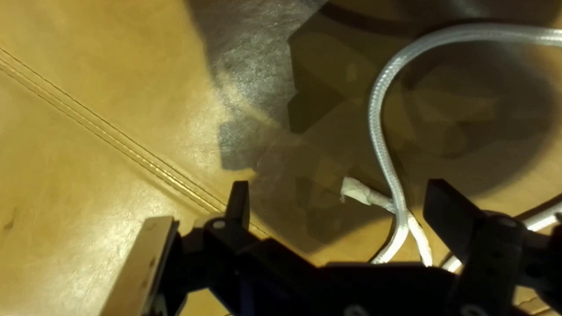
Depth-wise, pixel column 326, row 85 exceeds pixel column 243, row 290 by 3 in.
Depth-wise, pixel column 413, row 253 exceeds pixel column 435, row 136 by 1 in.
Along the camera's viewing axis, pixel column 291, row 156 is 8 in out.
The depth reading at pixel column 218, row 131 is 8 in.
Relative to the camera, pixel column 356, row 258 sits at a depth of 8 in.
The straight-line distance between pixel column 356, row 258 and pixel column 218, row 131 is 5 in.
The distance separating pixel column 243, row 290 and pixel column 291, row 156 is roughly 4 in.
